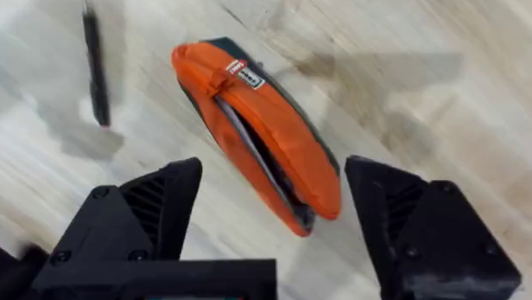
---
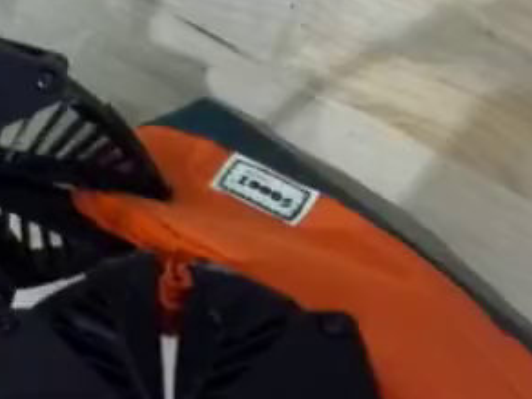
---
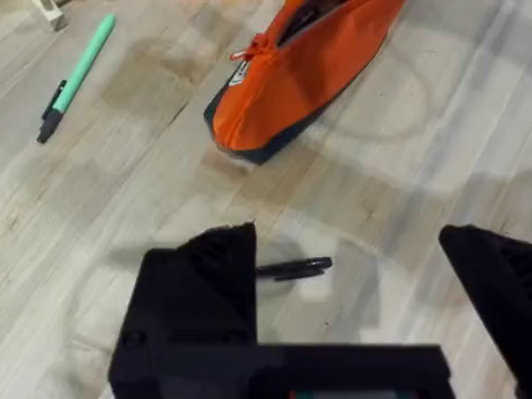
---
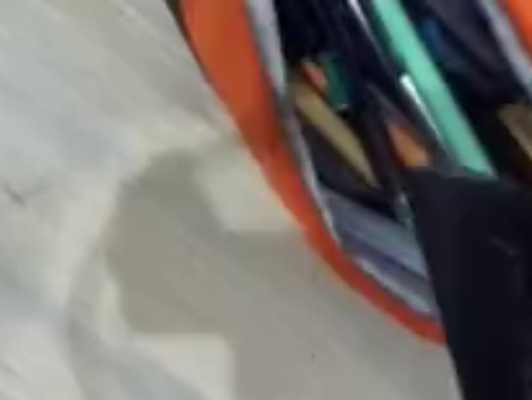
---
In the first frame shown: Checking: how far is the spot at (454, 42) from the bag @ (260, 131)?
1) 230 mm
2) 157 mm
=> 1
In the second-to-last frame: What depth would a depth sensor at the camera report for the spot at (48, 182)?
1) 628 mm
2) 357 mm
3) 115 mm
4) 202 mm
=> 2
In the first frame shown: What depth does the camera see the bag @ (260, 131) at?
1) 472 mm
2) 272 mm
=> 2
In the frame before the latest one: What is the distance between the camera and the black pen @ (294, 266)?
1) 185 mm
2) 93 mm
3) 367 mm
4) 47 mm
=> 3
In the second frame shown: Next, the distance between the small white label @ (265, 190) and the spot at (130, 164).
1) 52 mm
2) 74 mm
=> 1
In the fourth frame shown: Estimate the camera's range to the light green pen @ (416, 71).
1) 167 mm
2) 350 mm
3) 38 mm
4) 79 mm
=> 2
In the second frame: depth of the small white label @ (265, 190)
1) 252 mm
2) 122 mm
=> 1
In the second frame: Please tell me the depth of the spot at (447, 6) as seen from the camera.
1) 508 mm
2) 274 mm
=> 2
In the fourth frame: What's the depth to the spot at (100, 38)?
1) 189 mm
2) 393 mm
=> 2
